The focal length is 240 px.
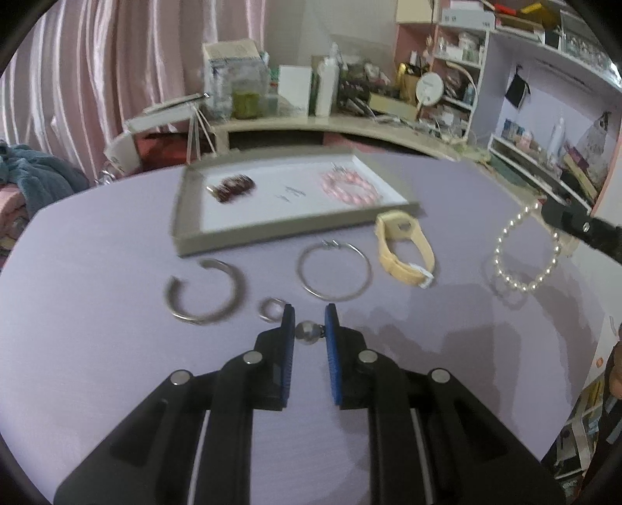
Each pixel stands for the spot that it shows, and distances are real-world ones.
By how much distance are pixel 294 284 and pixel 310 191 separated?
0.163 m

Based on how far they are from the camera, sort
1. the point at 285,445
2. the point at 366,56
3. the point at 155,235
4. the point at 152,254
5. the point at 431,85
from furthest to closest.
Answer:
the point at 366,56, the point at 431,85, the point at 155,235, the point at 152,254, the point at 285,445

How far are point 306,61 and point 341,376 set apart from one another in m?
1.209

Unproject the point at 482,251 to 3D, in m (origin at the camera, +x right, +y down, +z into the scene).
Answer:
(0.239, -0.004, 0.270)

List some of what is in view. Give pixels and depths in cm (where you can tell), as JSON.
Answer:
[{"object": "small pearl earring", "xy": [307, 332], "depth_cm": 12.6}, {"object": "grey tray", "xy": [271, 234], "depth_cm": 23.9}, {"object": "open silver cuff", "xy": [206, 291], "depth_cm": 19.5}, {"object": "pink bead bracelet", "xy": [350, 190]}, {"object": "silver ring", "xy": [272, 309]}, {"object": "yellow watch", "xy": [404, 249], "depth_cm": 25.6}]

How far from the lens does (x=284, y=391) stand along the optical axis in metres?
0.070

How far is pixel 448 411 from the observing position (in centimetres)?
4.7

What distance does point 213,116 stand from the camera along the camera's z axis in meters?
0.625

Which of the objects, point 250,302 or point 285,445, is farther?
point 250,302

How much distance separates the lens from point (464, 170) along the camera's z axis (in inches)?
19.85

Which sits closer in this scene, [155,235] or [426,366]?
[426,366]

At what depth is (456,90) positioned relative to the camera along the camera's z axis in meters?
0.706

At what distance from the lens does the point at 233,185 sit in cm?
31.8

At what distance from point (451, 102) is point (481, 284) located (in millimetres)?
945

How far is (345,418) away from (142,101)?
3.873ft

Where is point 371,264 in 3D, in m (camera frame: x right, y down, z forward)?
(0.061, 0.011, 0.235)

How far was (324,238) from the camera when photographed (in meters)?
0.256

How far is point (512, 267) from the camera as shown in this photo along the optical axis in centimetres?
25.2
